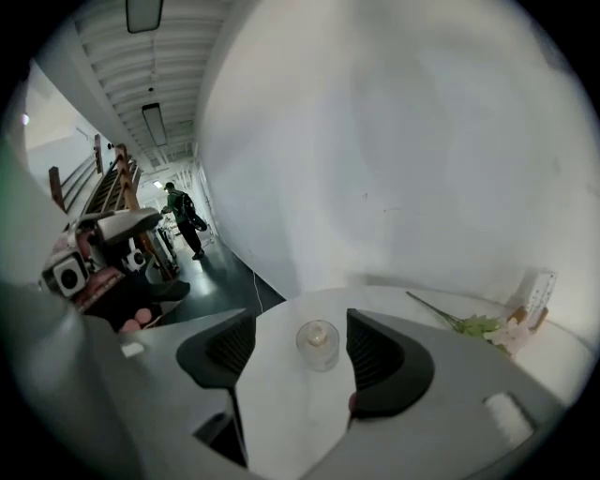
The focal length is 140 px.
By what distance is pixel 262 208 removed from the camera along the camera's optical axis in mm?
876

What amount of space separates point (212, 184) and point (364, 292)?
2.393 metres

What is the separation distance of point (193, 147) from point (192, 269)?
2.797 m

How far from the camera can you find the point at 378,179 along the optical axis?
1.038 feet

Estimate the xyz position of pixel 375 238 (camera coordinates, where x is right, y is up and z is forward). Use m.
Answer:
(0.222, 0.000, 0.389)

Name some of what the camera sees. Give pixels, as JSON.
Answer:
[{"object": "bottle", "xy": [318, 344]}, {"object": "person", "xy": [184, 217]}]

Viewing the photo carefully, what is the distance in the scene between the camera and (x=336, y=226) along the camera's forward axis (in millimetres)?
489

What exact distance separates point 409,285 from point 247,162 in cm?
100.0

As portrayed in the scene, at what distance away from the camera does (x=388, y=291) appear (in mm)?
314

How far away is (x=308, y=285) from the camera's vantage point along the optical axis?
0.822 meters

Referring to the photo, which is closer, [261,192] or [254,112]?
[254,112]

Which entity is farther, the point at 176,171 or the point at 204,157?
the point at 176,171

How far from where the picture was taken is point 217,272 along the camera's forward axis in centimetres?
219.8

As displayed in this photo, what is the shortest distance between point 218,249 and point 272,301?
236.0 cm

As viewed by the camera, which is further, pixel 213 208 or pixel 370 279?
pixel 213 208

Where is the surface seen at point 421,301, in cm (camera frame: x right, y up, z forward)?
(28.2, -14.7, 25.4)

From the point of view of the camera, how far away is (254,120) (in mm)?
583

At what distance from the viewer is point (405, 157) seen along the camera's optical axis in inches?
9.68
